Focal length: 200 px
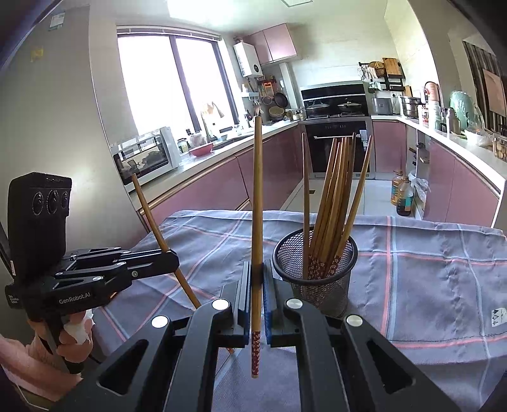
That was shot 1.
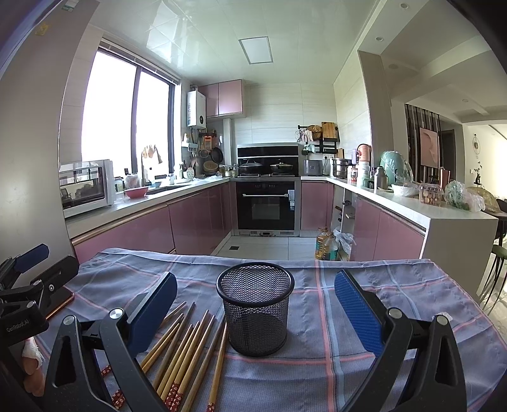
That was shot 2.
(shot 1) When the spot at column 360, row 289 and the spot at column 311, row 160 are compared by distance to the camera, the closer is the spot at column 360, row 289.
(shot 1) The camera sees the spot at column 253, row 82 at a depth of two hundred fifteen centimetres.
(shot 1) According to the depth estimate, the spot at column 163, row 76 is one hundred twenty-seven centimetres from the camera.
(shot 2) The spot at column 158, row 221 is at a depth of one hundred six centimetres.
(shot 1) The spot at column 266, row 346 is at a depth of twenty centimetres.
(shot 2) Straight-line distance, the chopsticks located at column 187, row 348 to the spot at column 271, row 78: three hundred ten centimetres.
